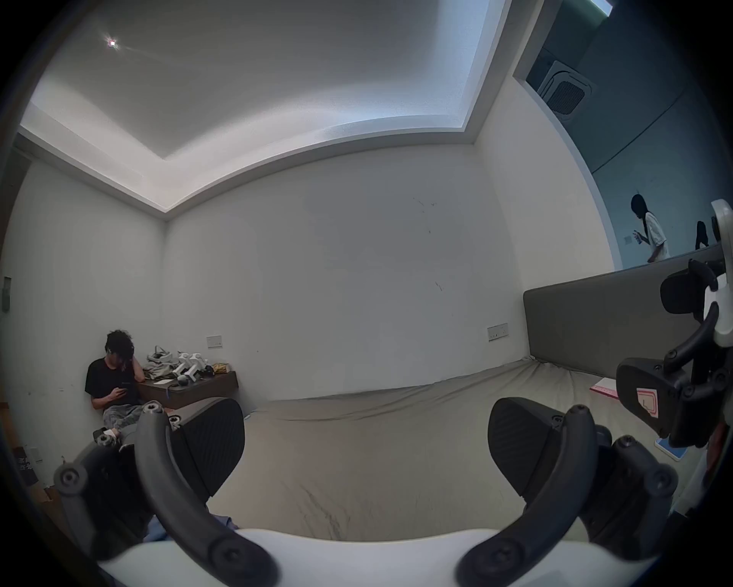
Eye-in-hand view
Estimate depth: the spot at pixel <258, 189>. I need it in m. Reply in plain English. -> The estimated depth of the spot at pixel <258, 189> from the camera is 1.60 m.
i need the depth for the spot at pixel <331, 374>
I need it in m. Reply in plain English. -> Relative to the camera, the spot at pixel <331, 374> sits at a depth of 1.41 m.
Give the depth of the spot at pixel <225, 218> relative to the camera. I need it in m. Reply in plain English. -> Seen from the camera, the spot at pixel <225, 218> lies at a depth of 1.59 m.
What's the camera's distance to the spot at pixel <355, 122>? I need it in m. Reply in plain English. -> The estimated depth of the spot at pixel <355, 122> from the camera is 1.50 m.
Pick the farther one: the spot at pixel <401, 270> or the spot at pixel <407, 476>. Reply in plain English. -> For the spot at pixel <401, 270> versus the spot at pixel <407, 476>, the deeper object is the spot at pixel <401, 270>.
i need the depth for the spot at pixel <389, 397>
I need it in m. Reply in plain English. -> The range from the camera to the spot at pixel <389, 397> is 1.24 m.
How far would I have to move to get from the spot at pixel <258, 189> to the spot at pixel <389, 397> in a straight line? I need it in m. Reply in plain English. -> Measured in 3D, the distance from the spot at pixel <258, 189> to the spot at pixel <389, 397> is 1.93 m.
